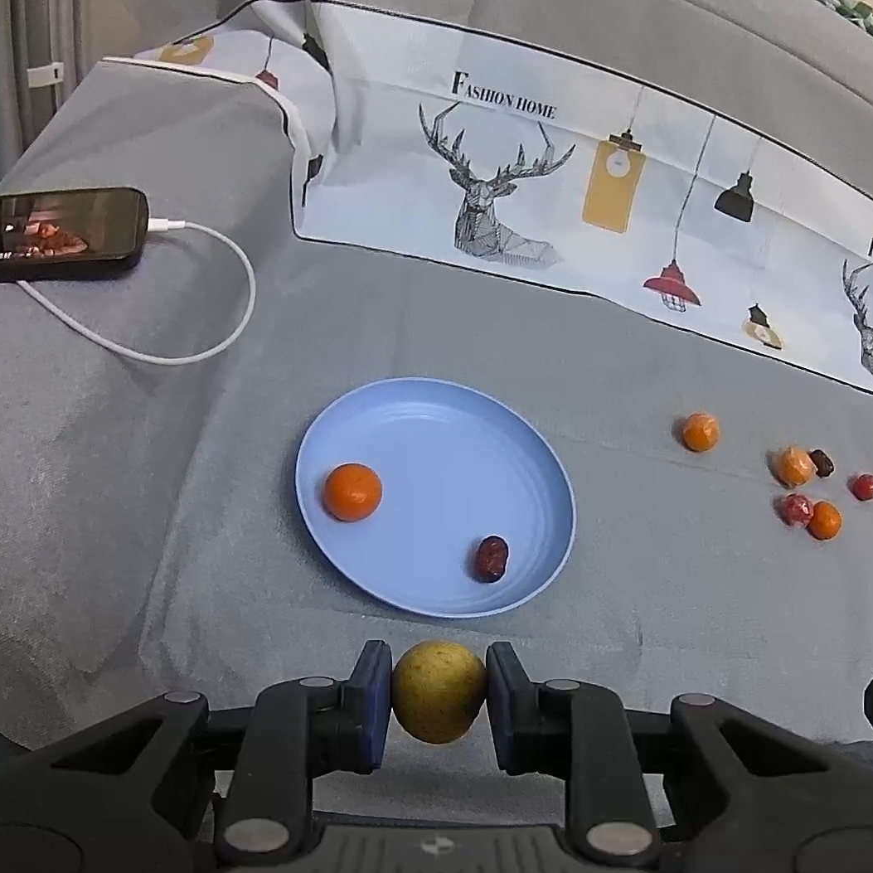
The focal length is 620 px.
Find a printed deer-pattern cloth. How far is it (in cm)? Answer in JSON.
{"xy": [627, 178], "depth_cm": 65.3}
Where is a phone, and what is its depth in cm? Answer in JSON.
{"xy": [12, 236], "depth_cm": 25.6}
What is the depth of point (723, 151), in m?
0.618
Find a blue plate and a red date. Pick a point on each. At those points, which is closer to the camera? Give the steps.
Blue plate: pixel (519, 443), depth ≈ 47.6 cm
Red date: pixel (492, 557), depth ≈ 41.2 cm
Depths: 41.2 < 47.6
Closer: red date
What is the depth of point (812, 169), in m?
0.615
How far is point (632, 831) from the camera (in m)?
0.060
